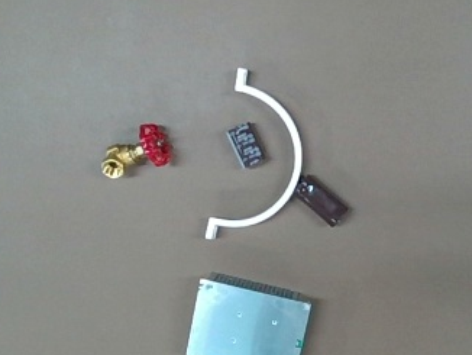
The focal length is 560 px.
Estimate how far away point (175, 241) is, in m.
0.678
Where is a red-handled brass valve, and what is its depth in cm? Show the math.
Position in the image: (152, 147)
Edges: (106, 157), (167, 140)
Size in the image = √((167 - 106)² + (157 - 140)²) = 63 px
Real size ≈ 7.3 cm
Distance = focal length · real size / size in the image = 560 · 7.3 / 63 = 64.9 cm
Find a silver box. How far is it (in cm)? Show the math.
Position in the image: (248, 323)
Edges: (194, 314), (302, 338)
Size in the image = √((302 - 194)² + (338 - 314)²) = 111 px
Real size ≈ 12.8 cm
Distance = focal length · real size / size in the image = 560 · 12.8 / 111 = 64.6 cm
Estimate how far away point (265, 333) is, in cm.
64.6
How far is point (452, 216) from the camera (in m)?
0.652
